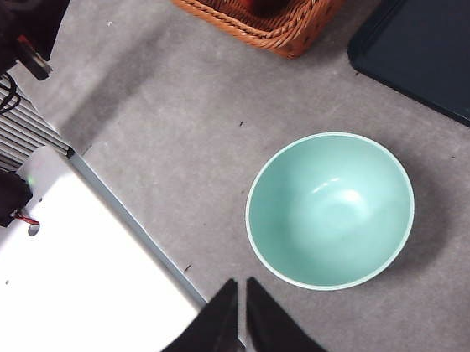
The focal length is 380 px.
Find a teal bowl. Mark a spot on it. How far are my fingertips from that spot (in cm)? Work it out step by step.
Where the fingertips would meet: at (243, 290), depth ≈ 12.3 cm
Teal bowl: at (331, 203), depth ≈ 32.6 cm
Ahead = object depth - fingertip depth = 32.6 - 12.3 = 20.3 cm
Right of the fingertips ≈ 7.7 cm
Down from the fingertips ≈ -2.7 cm
Total distance = √(ahead² + right² + down²) = √(20.3² + 7.7² + (-2.7)²) = 21.9 cm
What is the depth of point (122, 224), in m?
0.413
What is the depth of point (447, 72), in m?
0.320
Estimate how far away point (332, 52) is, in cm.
37.6
